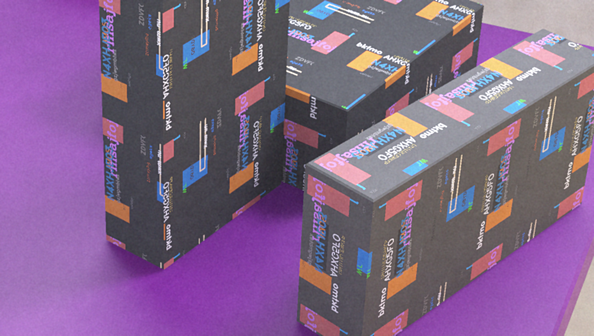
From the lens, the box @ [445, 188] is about twenty-eight inches away.
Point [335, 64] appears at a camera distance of thirty-three inches.
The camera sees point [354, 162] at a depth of twenty-seven inches.
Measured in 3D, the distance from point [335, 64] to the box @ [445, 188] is five inches.
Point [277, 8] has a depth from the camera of thirty inches.
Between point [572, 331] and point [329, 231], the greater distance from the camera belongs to point [572, 331].
